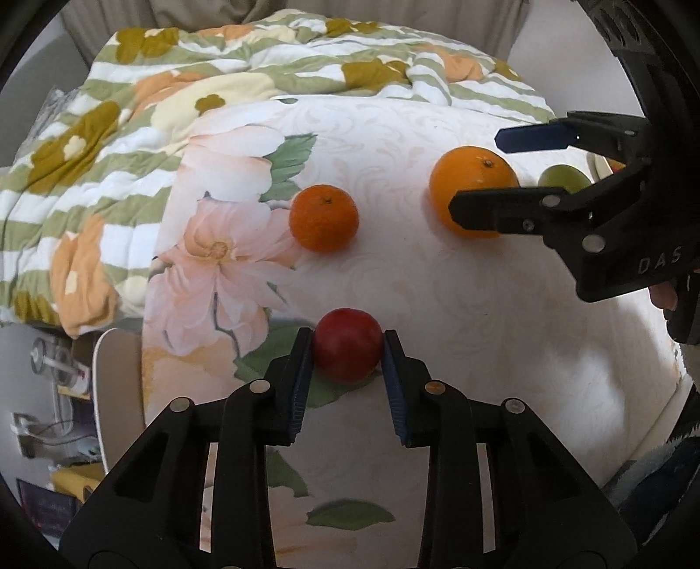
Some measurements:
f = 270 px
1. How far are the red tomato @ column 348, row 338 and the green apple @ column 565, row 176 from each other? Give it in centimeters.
approx. 19.6 centimeters
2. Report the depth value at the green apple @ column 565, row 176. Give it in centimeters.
approx. 14.7 centimeters
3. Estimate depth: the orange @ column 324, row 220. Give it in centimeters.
approx. 12.6 centimeters
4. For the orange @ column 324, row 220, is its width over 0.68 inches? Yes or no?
yes
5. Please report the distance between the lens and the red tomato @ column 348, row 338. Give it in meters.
approx. 0.104 meters
